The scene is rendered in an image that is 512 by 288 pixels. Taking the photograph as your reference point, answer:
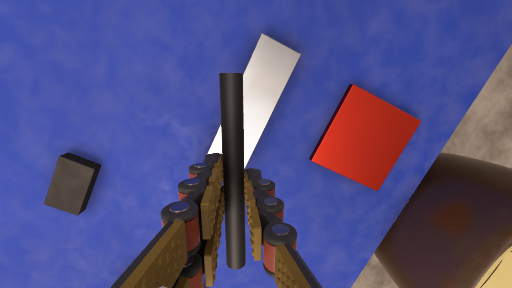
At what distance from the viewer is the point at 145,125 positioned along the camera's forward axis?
0.425 metres

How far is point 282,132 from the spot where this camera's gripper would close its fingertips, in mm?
298

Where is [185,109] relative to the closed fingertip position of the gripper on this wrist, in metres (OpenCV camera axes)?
(-0.111, -0.095, 0.260)

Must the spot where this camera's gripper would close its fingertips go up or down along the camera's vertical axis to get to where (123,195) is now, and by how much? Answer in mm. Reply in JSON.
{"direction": "down", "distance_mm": 66}

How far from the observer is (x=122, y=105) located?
0.414 metres

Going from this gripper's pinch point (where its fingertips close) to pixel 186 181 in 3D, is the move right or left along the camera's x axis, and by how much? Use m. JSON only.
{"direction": "left", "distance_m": 0.020}

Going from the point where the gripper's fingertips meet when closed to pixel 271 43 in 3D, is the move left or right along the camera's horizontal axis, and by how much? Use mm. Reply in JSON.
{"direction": "right", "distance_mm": 41}

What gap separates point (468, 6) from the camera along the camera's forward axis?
0.423m

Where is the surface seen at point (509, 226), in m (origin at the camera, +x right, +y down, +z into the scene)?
(0.390, 0.127, 0.363)

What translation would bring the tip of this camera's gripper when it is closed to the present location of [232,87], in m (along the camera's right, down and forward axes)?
(0.000, -0.069, -0.012)

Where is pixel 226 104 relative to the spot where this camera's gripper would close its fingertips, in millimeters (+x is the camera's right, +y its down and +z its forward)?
(-4, -59, -8)

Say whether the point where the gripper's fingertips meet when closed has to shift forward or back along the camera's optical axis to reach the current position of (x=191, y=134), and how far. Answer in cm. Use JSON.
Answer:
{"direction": "forward", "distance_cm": 27.1}

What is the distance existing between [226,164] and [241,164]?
0.42 inches

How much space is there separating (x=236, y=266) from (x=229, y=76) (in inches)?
5.71

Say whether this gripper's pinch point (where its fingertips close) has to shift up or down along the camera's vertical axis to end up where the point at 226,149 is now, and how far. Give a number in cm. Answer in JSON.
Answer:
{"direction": "up", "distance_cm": 2.9}

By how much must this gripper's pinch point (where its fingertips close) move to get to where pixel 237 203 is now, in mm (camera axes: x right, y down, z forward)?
(2, 11, 9)

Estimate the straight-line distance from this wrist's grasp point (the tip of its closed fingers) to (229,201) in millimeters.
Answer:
14

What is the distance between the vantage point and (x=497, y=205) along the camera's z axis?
39.2 centimetres

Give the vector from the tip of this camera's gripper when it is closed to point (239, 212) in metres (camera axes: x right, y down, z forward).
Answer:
(0.003, 0.019, 0.012)
